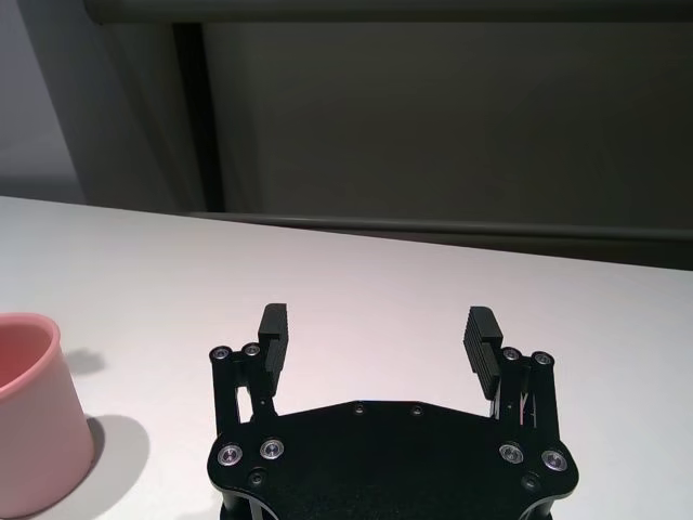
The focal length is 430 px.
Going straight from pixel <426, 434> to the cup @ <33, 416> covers 7 in.
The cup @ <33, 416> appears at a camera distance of 8 in.
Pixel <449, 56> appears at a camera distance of 31 in.
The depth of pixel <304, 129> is 35 in.
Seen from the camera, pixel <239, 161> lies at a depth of 37 in.
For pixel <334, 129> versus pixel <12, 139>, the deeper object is pixel <334, 129>.
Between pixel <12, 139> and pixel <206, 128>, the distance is 16 in.
